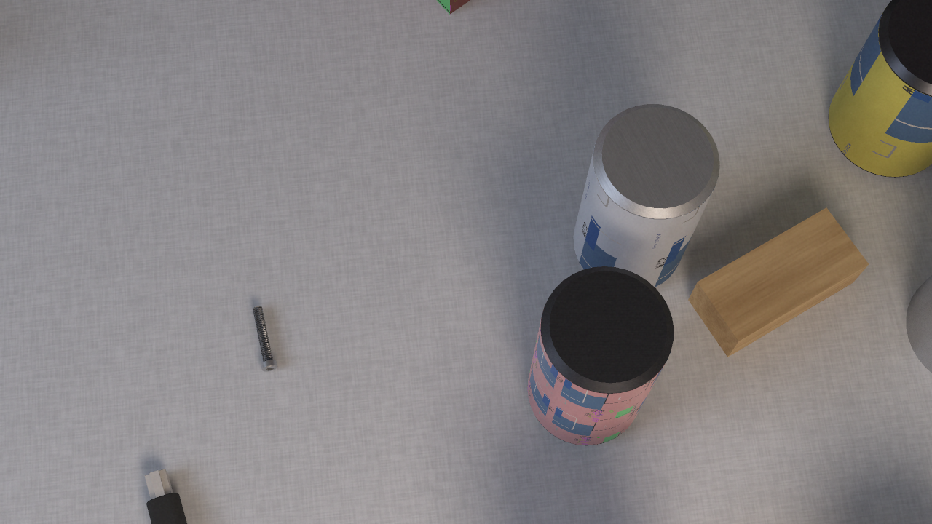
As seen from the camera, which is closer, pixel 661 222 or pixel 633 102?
pixel 661 222

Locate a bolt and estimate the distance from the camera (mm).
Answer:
(263, 340), 754 mm

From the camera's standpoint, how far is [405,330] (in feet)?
2.511

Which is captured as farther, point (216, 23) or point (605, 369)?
point (216, 23)

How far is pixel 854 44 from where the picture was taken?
0.838m

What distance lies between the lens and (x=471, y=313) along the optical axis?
2.525 ft

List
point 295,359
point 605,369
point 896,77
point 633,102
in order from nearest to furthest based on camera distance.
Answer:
1. point 605,369
2. point 896,77
3. point 295,359
4. point 633,102

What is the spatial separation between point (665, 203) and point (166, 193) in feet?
1.030

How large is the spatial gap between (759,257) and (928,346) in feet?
0.357

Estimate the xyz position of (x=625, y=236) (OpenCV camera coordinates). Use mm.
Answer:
(86, -13, 695)

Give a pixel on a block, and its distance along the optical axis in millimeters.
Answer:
(777, 282), 746 millimeters

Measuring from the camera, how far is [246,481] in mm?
732

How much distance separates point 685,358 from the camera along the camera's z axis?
2.499 ft

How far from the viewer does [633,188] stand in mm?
666

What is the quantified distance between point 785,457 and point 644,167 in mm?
197

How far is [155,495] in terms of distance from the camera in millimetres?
716

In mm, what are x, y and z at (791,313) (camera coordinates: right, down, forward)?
(188, 30, 751)

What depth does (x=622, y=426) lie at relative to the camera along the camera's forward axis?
0.714m

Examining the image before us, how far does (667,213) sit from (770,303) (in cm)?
11.6
